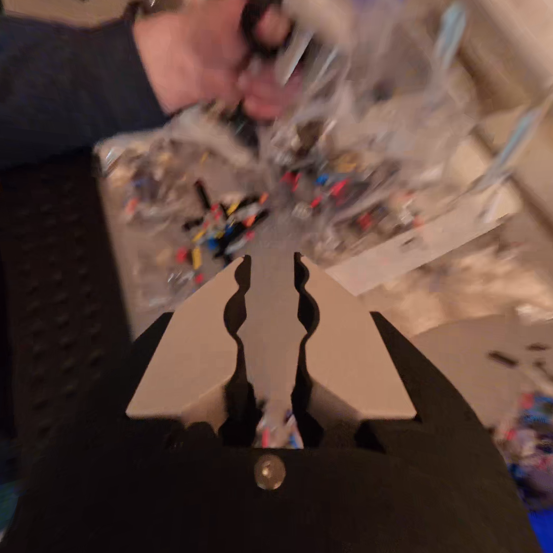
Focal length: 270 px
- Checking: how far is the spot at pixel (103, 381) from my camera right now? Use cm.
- 6.8 cm
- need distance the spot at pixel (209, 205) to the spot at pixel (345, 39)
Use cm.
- 17.8 cm
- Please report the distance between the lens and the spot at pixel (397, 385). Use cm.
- 6.9 cm
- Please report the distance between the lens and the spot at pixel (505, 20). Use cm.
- 19.9 cm
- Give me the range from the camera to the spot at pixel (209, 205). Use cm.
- 28.8 cm
